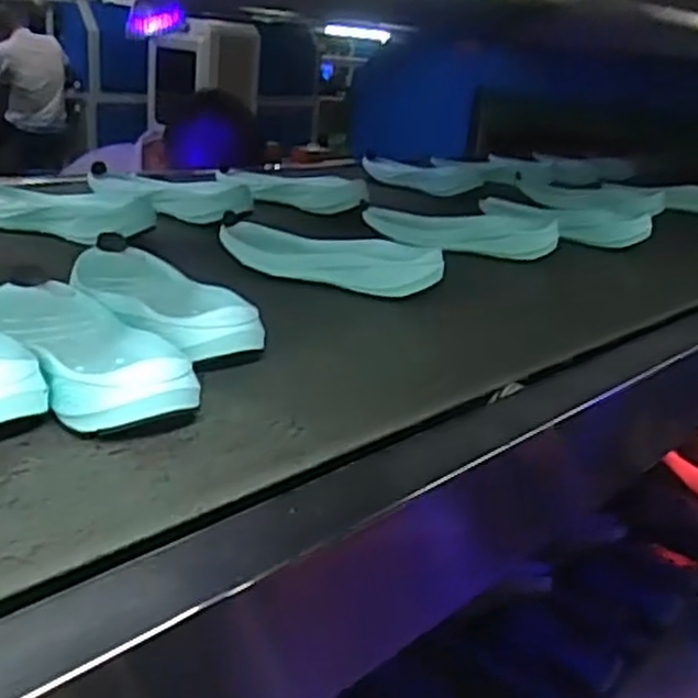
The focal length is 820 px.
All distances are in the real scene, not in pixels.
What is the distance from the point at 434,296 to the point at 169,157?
2.947 ft

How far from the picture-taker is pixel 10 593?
307 mm

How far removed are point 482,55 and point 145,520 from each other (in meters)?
1.531

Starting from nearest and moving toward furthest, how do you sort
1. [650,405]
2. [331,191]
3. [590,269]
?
[590,269], [331,191], [650,405]

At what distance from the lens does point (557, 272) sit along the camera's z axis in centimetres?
89.4

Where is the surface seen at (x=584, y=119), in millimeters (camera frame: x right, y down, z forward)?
(478, -466, 1695)

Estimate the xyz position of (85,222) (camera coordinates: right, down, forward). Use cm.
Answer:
(-25.2, -12.0, 79.0)

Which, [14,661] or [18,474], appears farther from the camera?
[18,474]

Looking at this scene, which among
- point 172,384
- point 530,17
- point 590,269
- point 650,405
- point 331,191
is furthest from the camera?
point 530,17

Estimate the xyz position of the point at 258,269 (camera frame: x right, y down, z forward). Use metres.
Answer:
(-0.080, -0.070, 0.736)

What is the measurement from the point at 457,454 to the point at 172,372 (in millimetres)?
156

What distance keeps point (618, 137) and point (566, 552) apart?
90.7 cm

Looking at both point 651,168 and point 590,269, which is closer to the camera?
point 590,269

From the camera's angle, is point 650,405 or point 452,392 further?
point 650,405

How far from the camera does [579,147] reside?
1745 millimetres

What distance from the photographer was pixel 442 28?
5.606ft

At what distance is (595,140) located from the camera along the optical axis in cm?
171.5

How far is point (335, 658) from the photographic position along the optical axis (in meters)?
0.745

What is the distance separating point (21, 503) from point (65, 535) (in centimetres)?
3.4

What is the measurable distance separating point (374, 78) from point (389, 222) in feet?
3.605

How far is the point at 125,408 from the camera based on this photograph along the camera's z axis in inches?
16.57

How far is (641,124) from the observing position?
1.633 meters

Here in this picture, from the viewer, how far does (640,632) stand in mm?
1104
